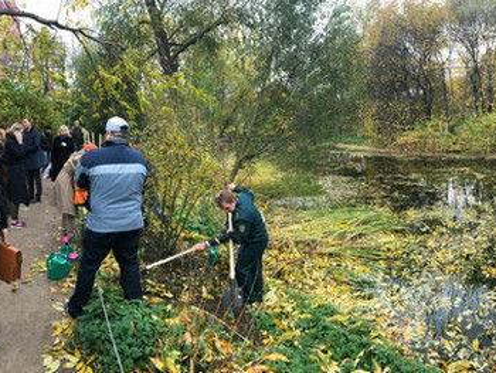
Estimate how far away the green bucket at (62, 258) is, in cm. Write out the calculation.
Edges: (63, 242), (62, 279)
True size ≈ 33.8 cm
Apparent size = √((63 − 62)² + (279 − 242)²) = 37 px
Focal length ≈ 490 px
Distance from the camera = focal length × true size / apparent size = 490 × 33.8 / 37 = 447.6 cm
